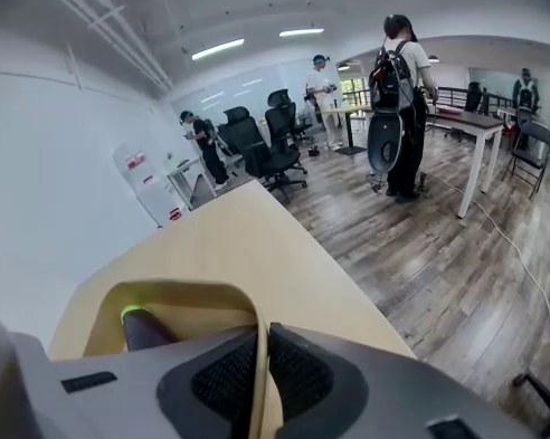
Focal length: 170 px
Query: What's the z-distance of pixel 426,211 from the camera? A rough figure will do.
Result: 113cm.
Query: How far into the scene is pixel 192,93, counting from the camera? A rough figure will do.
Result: 342cm.
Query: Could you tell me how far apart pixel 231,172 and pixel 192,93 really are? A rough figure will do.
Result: 236cm.
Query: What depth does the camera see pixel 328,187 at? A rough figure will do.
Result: 189cm.
